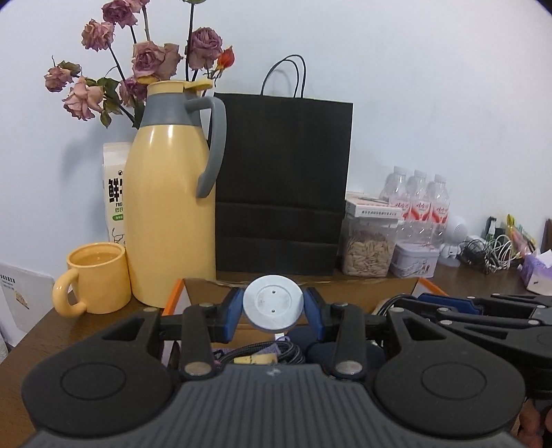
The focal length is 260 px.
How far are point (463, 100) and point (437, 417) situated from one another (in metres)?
0.800

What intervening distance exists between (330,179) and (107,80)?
0.463m

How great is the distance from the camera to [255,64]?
0.481 meters

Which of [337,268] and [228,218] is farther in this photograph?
[337,268]

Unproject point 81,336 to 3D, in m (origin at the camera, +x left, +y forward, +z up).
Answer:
(0.245, 0.239, -0.135)

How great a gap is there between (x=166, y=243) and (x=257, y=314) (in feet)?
0.700

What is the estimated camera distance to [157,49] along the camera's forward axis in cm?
27.8

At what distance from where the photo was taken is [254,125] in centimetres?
42.9

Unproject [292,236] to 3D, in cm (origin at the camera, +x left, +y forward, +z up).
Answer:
(-3.4, 47.4, -1.2)

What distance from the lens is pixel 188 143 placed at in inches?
11.96

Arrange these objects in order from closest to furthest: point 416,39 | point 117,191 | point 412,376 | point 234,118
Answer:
1. point 412,376
2. point 117,191
3. point 234,118
4. point 416,39

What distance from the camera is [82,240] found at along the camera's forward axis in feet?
1.868

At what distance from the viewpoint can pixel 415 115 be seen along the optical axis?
525 mm

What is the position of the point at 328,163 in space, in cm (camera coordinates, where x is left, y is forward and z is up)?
(-9.6, 43.9, 11.7)

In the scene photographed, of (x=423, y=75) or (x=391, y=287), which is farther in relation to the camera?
(x=423, y=75)

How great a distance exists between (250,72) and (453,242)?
0.656 metres

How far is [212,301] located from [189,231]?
0.095 meters

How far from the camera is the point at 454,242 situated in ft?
1.857

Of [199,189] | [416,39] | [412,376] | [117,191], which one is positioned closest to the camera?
[412,376]

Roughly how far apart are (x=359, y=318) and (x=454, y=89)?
75.1 cm

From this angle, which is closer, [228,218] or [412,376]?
[412,376]

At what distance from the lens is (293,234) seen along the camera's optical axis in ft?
1.551

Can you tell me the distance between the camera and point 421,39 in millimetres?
459
